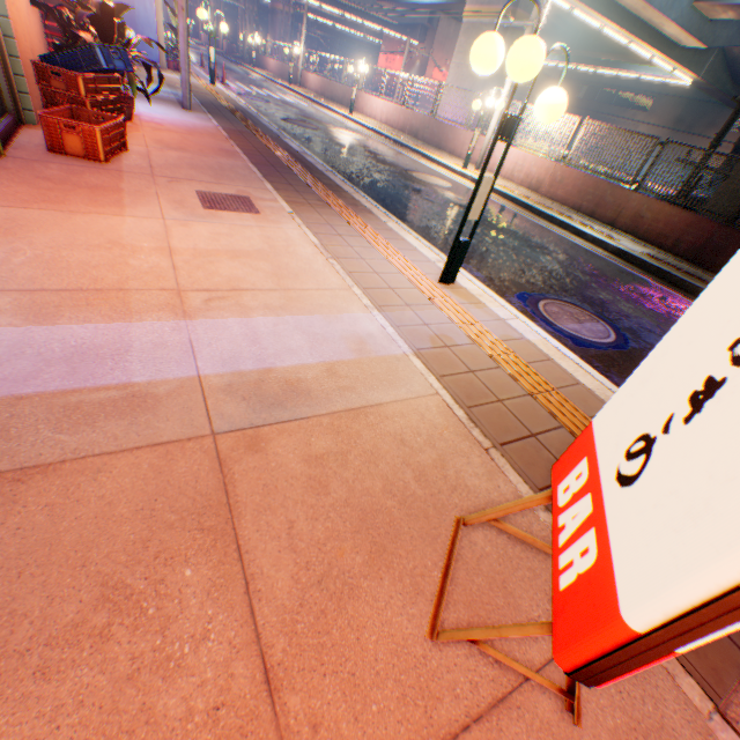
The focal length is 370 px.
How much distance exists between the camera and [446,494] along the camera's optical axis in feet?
6.54

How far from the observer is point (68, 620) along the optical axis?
48.3 inches

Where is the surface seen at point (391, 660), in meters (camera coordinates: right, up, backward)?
(0.08, -1.06, -1.35)

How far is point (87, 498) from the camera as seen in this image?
1.53 metres

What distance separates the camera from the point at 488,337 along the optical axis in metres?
3.52

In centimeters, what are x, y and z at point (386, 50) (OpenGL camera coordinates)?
(222, 4234, -4900)

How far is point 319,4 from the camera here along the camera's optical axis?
3669cm

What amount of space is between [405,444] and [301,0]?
207 ft

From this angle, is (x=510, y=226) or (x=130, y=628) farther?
(x=510, y=226)

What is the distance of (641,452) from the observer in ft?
3.43

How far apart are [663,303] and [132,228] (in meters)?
8.23

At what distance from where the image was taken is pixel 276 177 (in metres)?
6.23

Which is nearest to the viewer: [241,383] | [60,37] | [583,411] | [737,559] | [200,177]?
[737,559]

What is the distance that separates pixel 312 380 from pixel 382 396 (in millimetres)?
474

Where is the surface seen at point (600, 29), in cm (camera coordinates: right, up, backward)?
(1152, 1701, -1848)

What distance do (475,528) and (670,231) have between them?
443 inches

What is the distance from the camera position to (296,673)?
126 centimetres

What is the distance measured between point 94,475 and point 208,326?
1274 mm

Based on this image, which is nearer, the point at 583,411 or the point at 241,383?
the point at 241,383

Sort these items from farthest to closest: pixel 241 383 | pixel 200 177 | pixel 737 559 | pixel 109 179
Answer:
pixel 200 177 → pixel 109 179 → pixel 241 383 → pixel 737 559

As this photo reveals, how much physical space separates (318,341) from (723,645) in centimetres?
274

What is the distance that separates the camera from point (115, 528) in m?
1.47

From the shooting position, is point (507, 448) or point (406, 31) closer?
point (507, 448)
